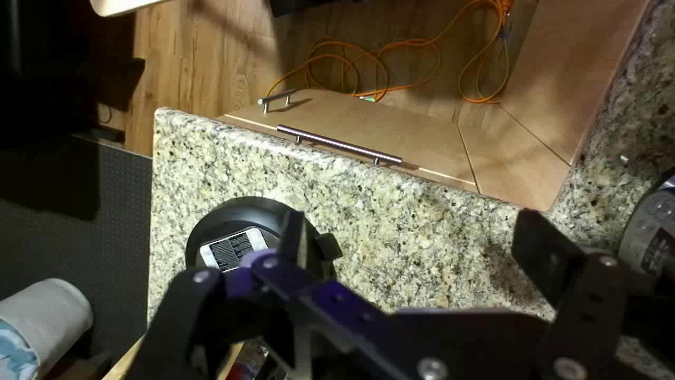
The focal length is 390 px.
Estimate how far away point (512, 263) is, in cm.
50.8
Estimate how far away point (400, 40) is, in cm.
125.1
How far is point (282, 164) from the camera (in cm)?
53.4
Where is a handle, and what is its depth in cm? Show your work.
Position in the image: (301, 135)
Edges: (277, 130), (398, 163)
Span in pixels = √((398 − 277)² + (163 − 130)²) = 125 px
Actual span ≈ 19.5 cm
Depth = focal length × actual span ÷ span in pixels = 390 × 19.5 ÷ 125 = 60.8 cm
